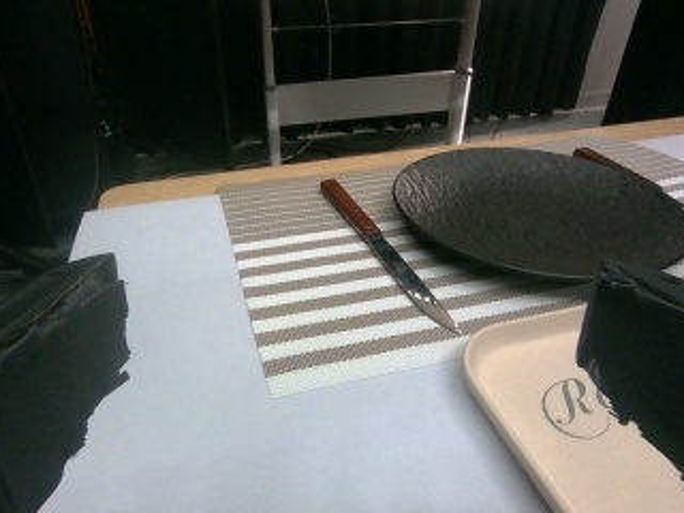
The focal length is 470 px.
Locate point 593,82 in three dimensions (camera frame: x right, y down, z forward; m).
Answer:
(1.388, -0.968, 2.670)

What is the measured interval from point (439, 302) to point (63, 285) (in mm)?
247

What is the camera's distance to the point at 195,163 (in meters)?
1.809

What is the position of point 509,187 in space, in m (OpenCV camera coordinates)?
(0.144, -0.060, 0.412)

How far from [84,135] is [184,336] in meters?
1.272

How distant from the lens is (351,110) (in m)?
1.819

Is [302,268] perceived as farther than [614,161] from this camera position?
No

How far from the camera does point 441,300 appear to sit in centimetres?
29.6

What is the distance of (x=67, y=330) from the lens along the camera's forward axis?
69 millimetres

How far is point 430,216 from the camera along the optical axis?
1.178 feet

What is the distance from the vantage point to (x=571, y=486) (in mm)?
195

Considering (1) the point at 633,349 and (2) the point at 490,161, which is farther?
(2) the point at 490,161

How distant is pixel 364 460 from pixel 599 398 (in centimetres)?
12.0

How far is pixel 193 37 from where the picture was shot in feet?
4.923

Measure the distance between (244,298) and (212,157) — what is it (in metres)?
1.566

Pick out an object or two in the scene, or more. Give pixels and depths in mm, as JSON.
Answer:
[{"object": "tray", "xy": [539, 394], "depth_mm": 234}, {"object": "knife", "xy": [390, 255], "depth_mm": 331}, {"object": "plate", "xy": [543, 212], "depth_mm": 378}]

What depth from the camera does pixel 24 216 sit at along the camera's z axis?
4.016 feet

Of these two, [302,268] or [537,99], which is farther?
[537,99]
